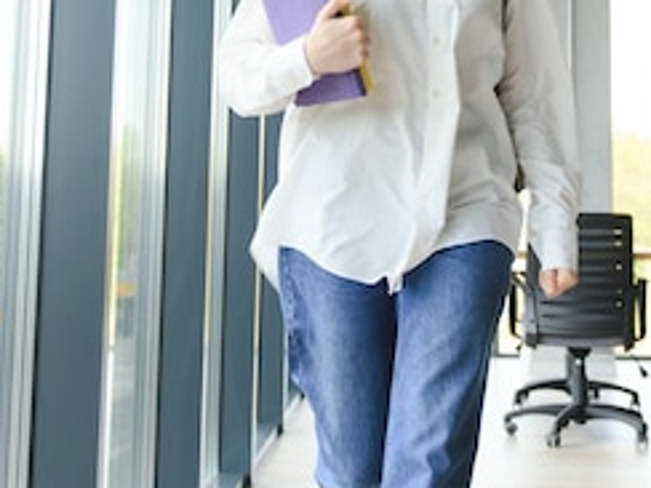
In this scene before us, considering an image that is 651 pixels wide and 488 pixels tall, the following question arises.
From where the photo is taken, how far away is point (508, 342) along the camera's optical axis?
9.55 meters

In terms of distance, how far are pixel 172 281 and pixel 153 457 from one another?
41cm

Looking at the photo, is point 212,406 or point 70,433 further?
point 212,406

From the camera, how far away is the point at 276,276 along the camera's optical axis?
195cm

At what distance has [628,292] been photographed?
216 inches

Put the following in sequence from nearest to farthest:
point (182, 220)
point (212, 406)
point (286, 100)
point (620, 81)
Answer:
point (286, 100)
point (182, 220)
point (212, 406)
point (620, 81)

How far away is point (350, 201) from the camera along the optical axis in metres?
1.83

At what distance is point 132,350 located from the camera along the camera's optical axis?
2.94 meters

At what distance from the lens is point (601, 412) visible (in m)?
5.43

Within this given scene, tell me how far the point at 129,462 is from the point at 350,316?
1.22 metres

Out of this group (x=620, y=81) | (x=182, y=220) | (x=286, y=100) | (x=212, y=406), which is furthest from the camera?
(x=620, y=81)

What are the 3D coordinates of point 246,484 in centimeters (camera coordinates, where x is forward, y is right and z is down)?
(427, -24, 77)

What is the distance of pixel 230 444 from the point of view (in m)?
4.20

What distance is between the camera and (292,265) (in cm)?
191

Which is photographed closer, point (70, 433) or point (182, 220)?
point (70, 433)

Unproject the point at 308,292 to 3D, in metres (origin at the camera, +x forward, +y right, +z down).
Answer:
(1.89, -0.02, 0.07)

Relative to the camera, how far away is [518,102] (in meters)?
1.96

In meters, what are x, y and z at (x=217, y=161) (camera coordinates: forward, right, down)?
(4.08, -0.34, -0.26)

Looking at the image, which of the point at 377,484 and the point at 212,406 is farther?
the point at 212,406

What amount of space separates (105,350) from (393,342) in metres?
0.46

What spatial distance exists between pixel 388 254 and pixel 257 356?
3162 mm

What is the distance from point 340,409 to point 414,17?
591 mm

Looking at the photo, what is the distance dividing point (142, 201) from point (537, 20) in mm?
1263
